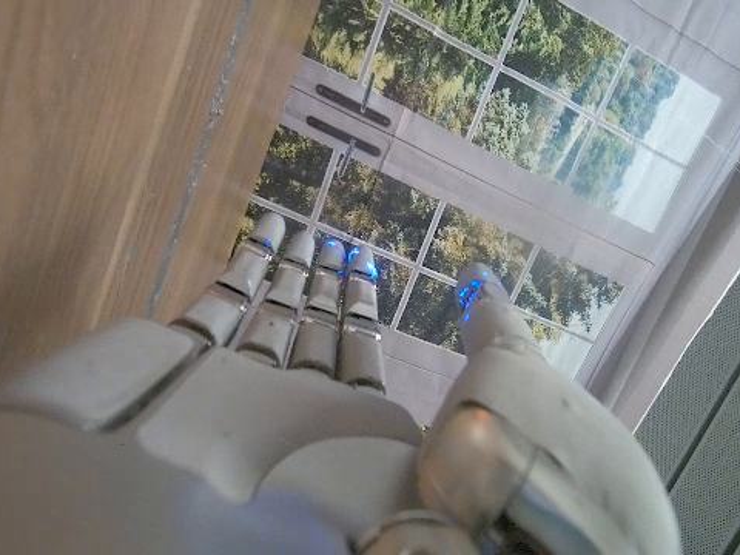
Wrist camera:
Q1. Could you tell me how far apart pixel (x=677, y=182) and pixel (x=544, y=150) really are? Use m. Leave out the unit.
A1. 0.260

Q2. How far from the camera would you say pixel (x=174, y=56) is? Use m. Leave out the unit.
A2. 0.213

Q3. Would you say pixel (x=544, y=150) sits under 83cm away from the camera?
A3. Yep.

